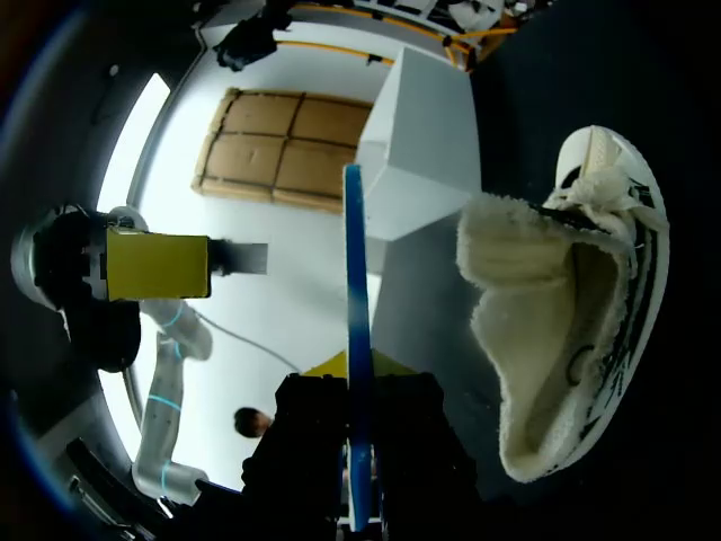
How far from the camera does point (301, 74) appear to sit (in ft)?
4.54

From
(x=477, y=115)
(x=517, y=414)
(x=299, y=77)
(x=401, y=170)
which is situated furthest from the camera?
(x=299, y=77)

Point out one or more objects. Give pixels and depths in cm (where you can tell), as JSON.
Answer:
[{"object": "insole", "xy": [355, 339], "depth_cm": 8.8}, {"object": "fleece-lined shoe", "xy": [575, 327]}]

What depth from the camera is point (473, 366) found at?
243mm

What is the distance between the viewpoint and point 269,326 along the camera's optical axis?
143.5 cm

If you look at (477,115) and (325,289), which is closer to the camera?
(477,115)

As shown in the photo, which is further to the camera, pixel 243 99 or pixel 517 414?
pixel 243 99

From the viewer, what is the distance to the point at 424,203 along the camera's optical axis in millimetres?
352

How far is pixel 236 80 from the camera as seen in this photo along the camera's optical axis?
131.8cm

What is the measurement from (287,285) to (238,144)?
98.3 cm

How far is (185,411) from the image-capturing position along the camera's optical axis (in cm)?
127.5

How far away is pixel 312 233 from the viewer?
1.46 meters

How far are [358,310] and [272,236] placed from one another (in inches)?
57.20

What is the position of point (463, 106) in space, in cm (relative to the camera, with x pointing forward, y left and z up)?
(29.8, -16.9, 26.0)

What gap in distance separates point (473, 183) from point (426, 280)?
0.19 m

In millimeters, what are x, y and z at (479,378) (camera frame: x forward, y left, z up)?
(227, -137, -128)

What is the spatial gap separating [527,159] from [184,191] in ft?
6.19

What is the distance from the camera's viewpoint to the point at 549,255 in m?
0.10
